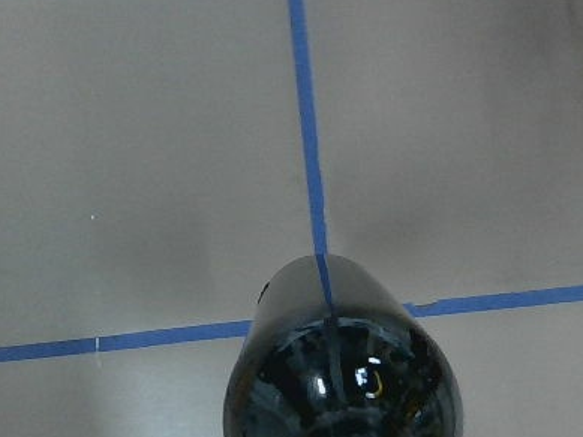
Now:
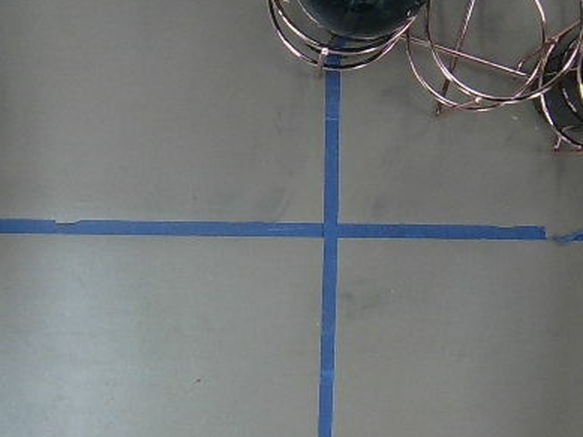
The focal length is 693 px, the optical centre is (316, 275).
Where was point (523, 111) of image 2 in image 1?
out of view
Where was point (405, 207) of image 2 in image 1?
out of view
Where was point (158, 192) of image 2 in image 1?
[519, 261]
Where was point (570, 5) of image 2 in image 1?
out of view
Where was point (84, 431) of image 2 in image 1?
out of view
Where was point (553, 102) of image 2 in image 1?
out of view
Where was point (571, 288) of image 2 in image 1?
out of view
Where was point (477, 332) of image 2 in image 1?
out of view
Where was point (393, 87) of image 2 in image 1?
out of view
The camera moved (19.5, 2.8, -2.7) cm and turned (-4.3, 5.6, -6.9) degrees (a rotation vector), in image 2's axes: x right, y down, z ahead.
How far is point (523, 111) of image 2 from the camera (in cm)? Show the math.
In image 1: out of view, so can't triangulate
Depth by eye ≈ 48.0 cm
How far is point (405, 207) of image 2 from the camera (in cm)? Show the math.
In image 1: out of view, so can't triangulate
Depth by eye ≈ 48.5 cm
